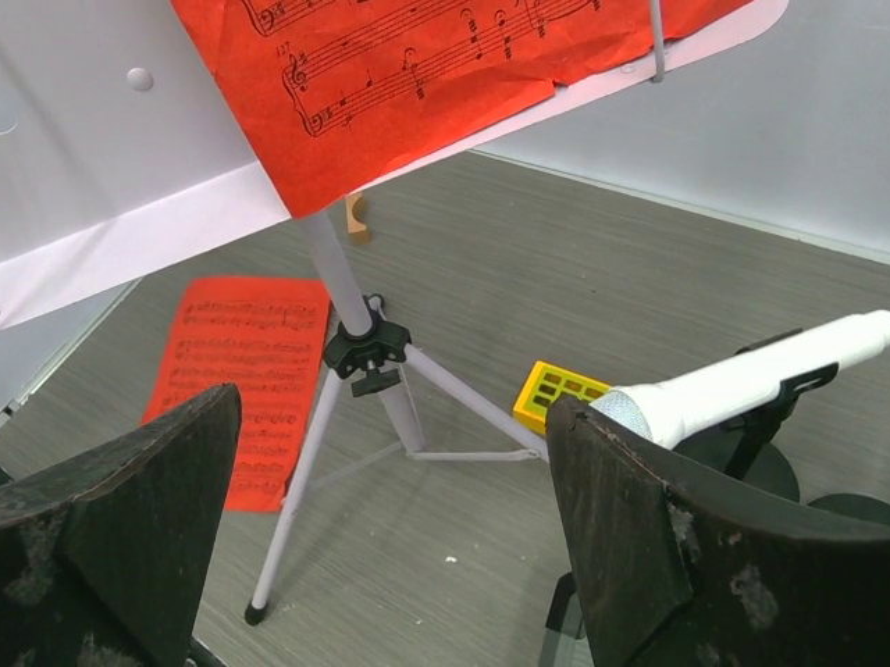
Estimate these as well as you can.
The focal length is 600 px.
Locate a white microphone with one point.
[754, 375]
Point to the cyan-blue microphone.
No cyan-blue microphone in view, so I can't say.
